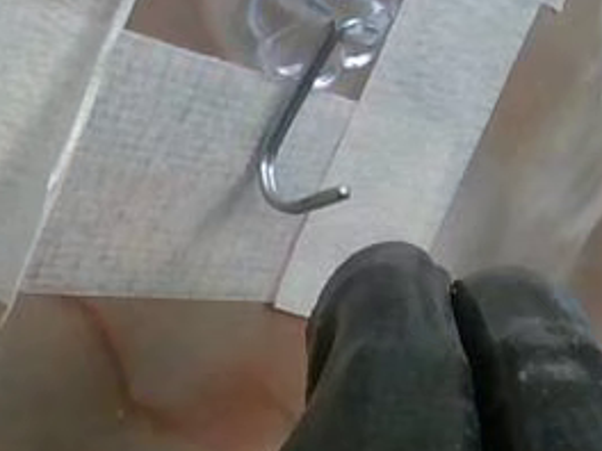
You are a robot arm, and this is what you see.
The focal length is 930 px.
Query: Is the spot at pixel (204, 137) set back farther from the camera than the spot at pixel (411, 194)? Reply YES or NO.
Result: NO.
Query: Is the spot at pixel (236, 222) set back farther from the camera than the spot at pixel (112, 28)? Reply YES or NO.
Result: YES.
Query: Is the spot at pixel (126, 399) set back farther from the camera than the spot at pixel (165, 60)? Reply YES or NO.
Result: YES.
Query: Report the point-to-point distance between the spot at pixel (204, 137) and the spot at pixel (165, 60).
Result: About 13 mm.
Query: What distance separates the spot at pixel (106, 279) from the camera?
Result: About 119 mm.
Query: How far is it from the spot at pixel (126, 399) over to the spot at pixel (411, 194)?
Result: About 54 mm.
